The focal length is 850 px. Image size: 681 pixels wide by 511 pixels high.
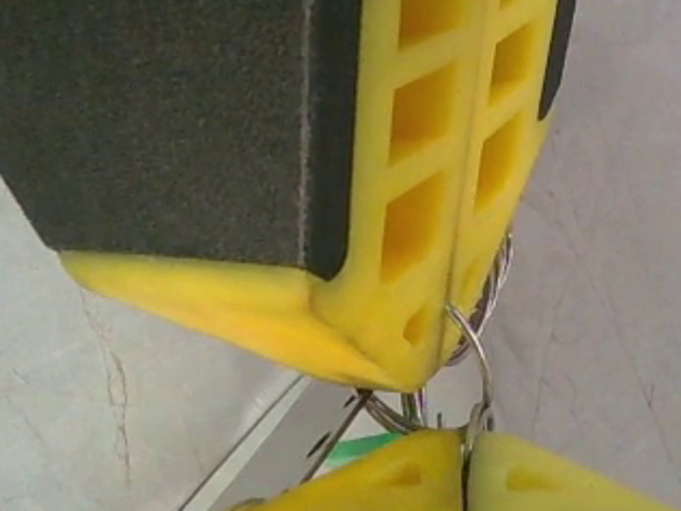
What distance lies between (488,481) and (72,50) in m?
0.053

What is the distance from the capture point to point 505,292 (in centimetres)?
27.0

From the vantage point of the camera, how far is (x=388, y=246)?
86 millimetres

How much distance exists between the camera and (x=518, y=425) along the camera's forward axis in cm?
25.9

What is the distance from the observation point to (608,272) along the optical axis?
283 mm

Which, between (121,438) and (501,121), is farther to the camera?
(121,438)

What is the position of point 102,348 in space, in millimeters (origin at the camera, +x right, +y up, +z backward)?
(-61, -24, -235)

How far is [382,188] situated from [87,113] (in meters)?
0.026

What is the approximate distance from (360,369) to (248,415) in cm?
15.8

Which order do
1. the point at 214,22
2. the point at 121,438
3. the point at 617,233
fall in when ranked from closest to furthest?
the point at 214,22
the point at 121,438
the point at 617,233

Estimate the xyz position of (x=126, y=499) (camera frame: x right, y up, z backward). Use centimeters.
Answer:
(-5.2, -6.0, -22.7)

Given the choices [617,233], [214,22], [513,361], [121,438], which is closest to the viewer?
[214,22]

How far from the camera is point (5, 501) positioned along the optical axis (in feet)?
0.722

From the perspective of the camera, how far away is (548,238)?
0.921 feet

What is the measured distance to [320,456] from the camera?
237 mm

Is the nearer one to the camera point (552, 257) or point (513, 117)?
point (513, 117)

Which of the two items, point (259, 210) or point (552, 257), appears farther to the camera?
point (552, 257)

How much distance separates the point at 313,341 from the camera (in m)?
0.080

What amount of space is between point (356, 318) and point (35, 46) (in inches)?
1.42

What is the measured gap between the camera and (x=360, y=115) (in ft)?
0.212

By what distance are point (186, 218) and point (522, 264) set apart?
21.4cm

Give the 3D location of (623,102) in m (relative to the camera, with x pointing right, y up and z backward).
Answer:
(0.107, 0.057, -0.306)

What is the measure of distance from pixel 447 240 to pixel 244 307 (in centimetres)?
2.4
